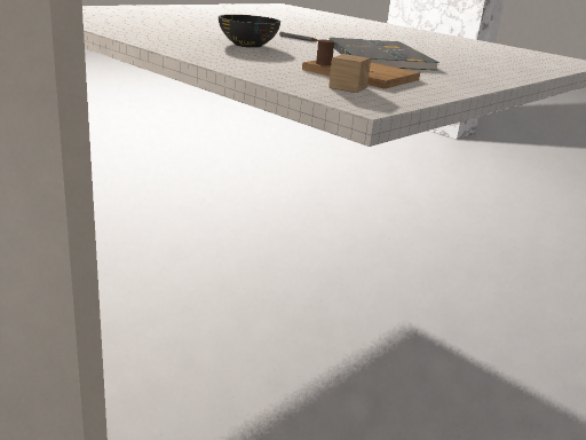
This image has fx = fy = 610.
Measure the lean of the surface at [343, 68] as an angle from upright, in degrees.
0°
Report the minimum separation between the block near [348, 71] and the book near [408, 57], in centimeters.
14 cm
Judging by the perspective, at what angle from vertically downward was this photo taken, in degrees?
65°
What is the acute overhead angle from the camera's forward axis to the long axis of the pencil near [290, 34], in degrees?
60°
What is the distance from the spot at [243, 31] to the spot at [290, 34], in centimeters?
19 cm
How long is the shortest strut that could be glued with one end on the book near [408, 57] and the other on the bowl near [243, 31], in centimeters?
10 cm
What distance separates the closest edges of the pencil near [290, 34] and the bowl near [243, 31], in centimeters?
9 cm
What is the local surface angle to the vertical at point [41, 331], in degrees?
0°
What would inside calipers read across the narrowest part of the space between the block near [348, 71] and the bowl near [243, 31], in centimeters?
22 cm
